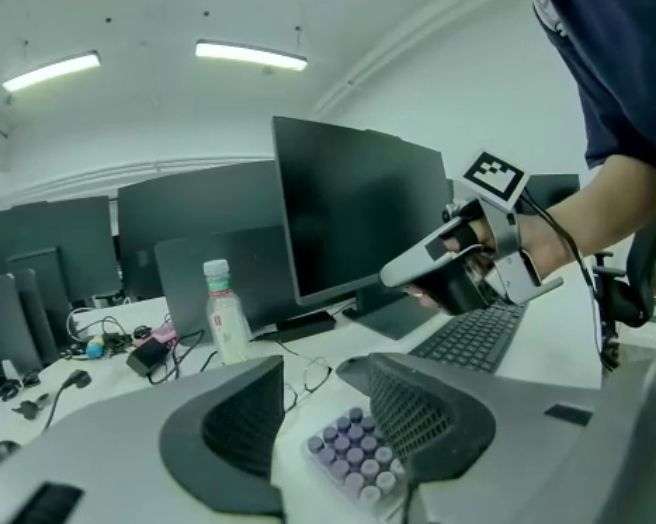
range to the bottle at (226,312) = 34cm
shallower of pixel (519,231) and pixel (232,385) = pixel (232,385)
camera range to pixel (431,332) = 41cm
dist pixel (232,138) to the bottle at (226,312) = 337cm
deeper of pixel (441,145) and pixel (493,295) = pixel (441,145)
